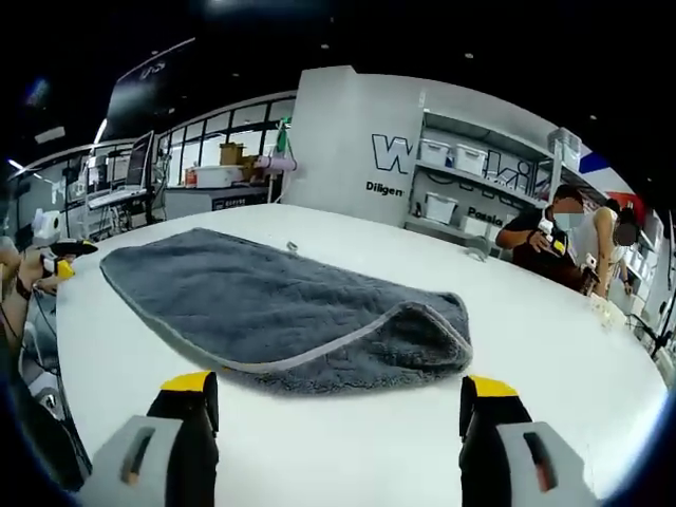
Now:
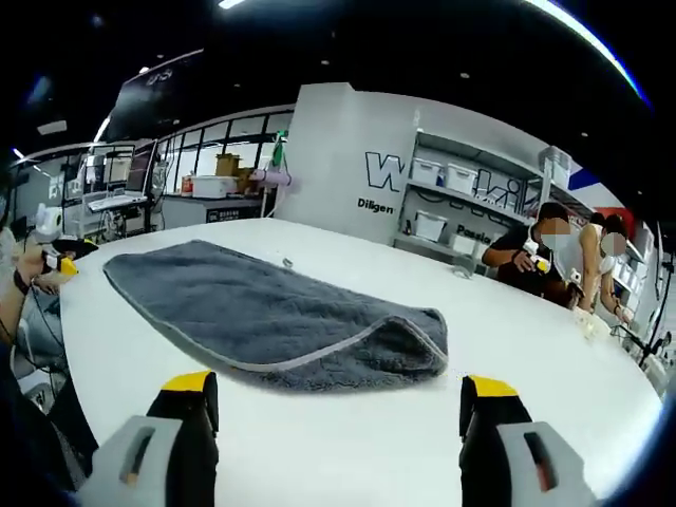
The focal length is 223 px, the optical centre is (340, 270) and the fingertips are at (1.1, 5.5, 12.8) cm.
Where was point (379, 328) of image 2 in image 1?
[394, 316]
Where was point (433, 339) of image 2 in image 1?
[456, 328]
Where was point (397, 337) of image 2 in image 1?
[416, 326]
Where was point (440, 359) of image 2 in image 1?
[466, 352]
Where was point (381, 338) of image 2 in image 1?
[398, 328]
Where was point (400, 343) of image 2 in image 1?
[420, 334]
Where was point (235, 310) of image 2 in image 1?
[231, 299]
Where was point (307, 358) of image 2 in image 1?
[312, 354]
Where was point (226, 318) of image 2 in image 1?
[221, 309]
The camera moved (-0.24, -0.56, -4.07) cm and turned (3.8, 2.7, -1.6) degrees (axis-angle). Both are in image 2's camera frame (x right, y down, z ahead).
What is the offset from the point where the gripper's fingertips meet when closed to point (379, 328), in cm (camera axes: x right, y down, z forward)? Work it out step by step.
Same point in image 1: (394, 316)
Lens distortion: small
Corrected for the turn = (394, 316) rotated by (-3.8, -2.7, 1.6) degrees = (382, 332)
Disparity in y = 332 - 328 = 4 px, too small to triangulate
Depth by eye: about 27.6 cm
Right of the camera: about 5.0 cm
Down from the camera: about 7.4 cm
From the fingertips = (right, down, depth) - fingertips = (5.0, 7.4, 27.6) - (1.1, 5.5, 12.8) = (3.9, 1.9, 14.8) cm
If I closed now, would that point be between the fingertips? no
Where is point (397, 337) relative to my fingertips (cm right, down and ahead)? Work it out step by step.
Same point in image 1: (416, 326)
Lens distortion: small
Corrected for the turn = (416, 326) rotated by (-3.8, -2.7, 1.6) degrees = (404, 343)
Disparity in x = 404 - 397 = 7 px, too small to triangulate
Depth by eye: about 26.4 cm
Right of the camera: about 7.2 cm
Down from the camera: about 8.4 cm
From the fingertips = (right, down, depth) - fingertips = (7.2, 8.4, 26.4) - (1.1, 5.5, 12.8) = (6.1, 2.9, 13.6) cm
If I closed now, would that point be between the fingertips? no
